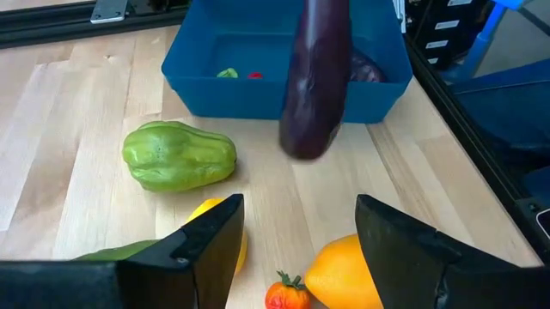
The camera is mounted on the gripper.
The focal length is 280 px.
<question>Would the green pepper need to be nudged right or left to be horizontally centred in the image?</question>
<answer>right</answer>
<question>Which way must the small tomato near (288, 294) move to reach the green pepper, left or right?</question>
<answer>left</answer>
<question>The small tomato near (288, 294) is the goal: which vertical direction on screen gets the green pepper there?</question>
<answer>down</answer>
